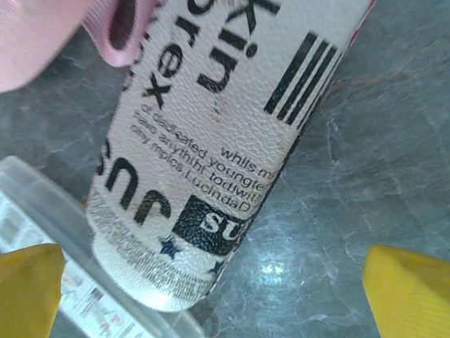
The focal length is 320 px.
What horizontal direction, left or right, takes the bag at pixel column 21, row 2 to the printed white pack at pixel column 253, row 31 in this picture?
Right

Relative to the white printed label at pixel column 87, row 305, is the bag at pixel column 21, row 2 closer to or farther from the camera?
Closer

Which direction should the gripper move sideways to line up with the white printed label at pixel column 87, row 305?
Left

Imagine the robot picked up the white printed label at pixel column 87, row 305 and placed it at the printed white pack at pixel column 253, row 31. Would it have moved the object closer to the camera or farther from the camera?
Closer

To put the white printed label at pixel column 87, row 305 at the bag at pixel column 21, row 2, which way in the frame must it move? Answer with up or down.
Up

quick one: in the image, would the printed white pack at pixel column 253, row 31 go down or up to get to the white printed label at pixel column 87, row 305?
Down

